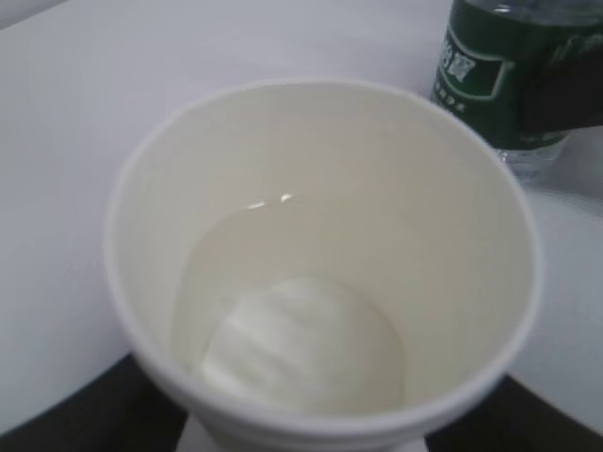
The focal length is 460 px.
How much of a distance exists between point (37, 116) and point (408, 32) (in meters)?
0.24

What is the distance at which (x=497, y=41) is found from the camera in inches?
6.61

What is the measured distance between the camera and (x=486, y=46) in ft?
0.56

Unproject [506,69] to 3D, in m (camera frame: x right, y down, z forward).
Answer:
(0.076, -0.052, 0.172)

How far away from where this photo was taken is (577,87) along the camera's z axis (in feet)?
0.54

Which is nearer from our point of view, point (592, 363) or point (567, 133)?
point (592, 363)

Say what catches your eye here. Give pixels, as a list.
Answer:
- cup [320,253]

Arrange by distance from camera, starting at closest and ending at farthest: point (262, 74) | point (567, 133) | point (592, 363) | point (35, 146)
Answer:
point (592, 363) < point (567, 133) < point (35, 146) < point (262, 74)

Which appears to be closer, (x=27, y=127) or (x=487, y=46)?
(x=487, y=46)

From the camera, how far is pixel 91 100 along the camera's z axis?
26.8 centimetres

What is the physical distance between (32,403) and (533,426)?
0.462ft

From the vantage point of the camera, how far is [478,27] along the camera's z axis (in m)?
0.17

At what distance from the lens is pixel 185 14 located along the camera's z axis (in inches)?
13.88

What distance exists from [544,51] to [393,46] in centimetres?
16.0

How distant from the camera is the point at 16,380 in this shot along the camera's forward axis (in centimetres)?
14.9

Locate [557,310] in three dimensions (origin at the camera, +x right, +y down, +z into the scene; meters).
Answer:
(0.091, 0.035, 0.166)

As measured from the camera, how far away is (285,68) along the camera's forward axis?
29.4 cm

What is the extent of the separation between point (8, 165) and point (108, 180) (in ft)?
0.18
